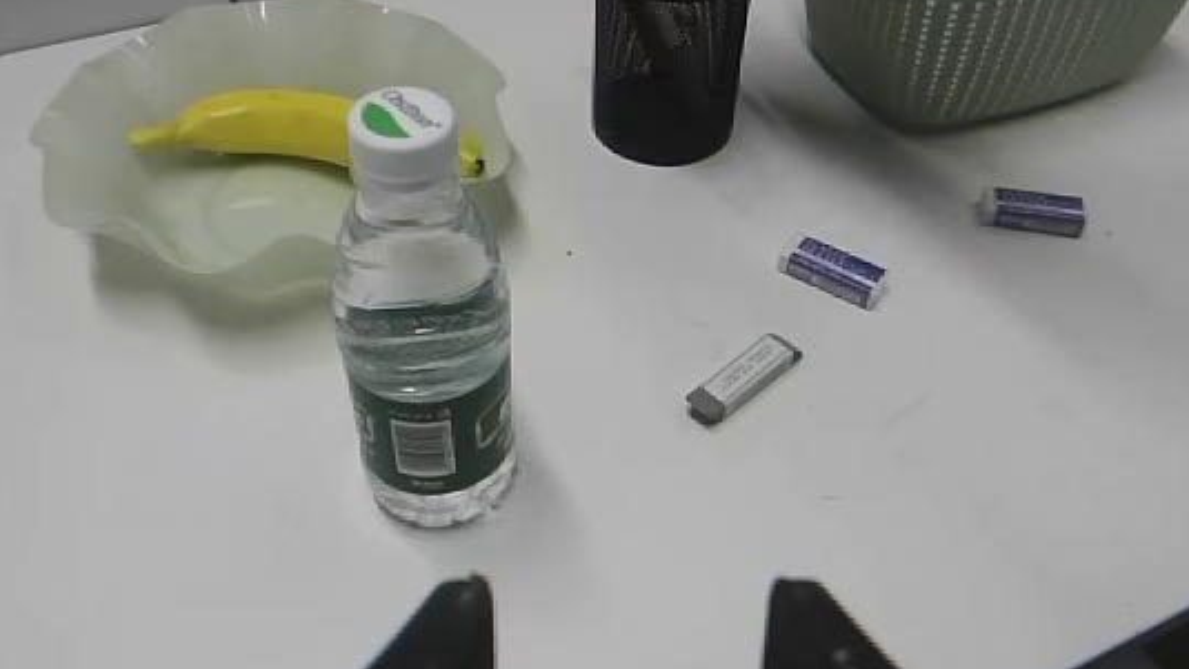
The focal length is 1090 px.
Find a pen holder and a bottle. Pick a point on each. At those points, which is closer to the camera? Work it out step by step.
Pen holder: at (670, 36), depth ≈ 52.7 cm
Bottle: at (421, 287), depth ≈ 33.0 cm
Compare the depths: 33.0 < 52.7
Closer: bottle
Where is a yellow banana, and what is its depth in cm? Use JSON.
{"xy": [234, 121], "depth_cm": 54.3}
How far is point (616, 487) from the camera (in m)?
0.436
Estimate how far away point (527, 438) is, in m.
0.450
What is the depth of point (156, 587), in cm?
39.9
